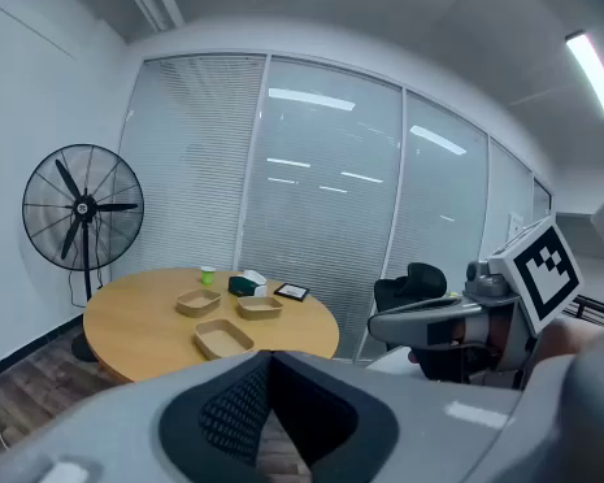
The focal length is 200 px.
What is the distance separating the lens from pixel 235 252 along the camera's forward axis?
129.0 cm

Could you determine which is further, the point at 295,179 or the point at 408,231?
the point at 408,231

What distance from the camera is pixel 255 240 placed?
1319 millimetres

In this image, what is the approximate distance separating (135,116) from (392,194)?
2079 mm

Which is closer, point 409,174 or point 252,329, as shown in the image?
point 252,329

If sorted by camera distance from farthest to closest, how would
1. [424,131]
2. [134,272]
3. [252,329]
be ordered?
[424,131], [134,272], [252,329]

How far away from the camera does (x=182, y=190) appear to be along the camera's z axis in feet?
3.95

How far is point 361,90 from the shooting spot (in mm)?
1330

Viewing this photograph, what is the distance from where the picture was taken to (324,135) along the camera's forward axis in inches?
51.93

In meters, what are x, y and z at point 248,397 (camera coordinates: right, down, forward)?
(-0.022, 0.071, 0.071)

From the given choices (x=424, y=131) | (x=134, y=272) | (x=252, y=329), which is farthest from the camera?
(x=424, y=131)

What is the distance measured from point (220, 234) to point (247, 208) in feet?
0.86

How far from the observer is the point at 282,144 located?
1.28 m

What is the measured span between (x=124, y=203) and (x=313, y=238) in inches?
51.45

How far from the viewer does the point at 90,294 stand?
33.45 inches

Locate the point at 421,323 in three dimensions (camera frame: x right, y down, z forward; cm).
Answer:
(10.0, 6.5, 14.5)

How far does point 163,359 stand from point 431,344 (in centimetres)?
50.1

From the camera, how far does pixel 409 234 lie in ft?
4.85

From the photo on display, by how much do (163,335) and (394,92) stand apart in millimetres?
2090

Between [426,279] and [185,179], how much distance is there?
1578 millimetres

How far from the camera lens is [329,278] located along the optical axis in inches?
55.89

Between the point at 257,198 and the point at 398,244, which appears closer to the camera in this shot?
the point at 257,198

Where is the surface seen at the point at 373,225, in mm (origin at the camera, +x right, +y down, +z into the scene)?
(522, -121, 1431)
